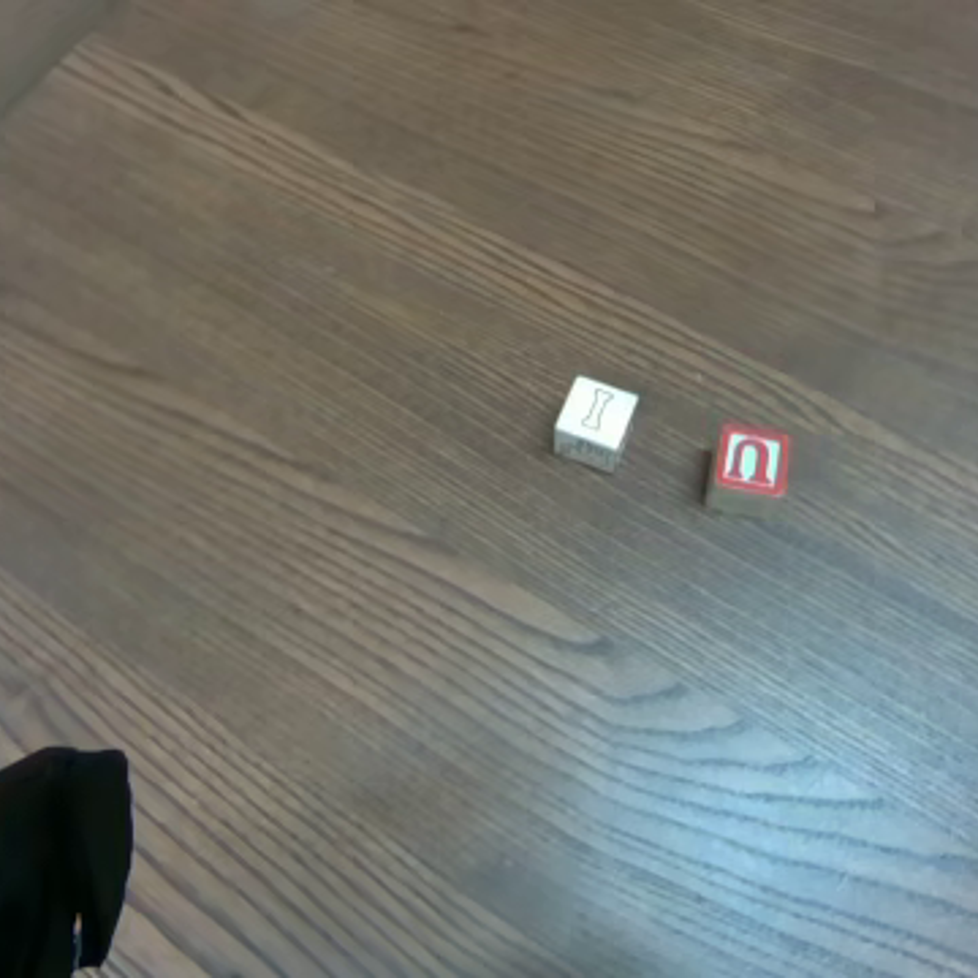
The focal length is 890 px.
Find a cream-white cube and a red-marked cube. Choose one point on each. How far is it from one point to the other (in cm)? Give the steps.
Cream-white cube: at (590, 436), depth: about 39.5 cm
Red-marked cube: at (753, 452), depth: about 38.9 cm
Gap in the image plane: about 7.2 cm
Depth gap = 39.5 - 38.9 = 0.6 cm
Distance = sqrt(gap in the image plane^2 + depth gap^2) = sqrt(7.2^2 + 0.6^2) = 7.2 cm
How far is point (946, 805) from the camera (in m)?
0.36
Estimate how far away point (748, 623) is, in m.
0.39
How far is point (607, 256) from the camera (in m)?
0.47
